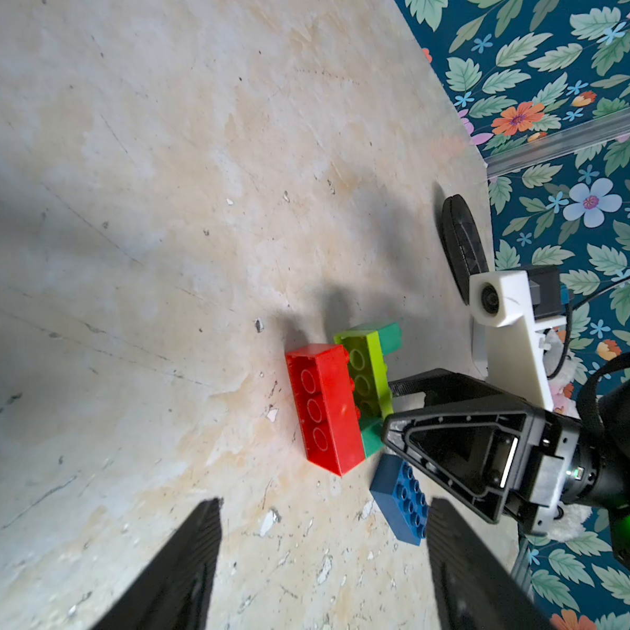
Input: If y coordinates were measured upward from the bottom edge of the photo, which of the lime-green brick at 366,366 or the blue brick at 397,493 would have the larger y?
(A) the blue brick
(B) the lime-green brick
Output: (B) the lime-green brick
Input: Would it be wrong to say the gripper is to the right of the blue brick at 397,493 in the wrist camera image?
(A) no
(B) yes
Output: (B) yes
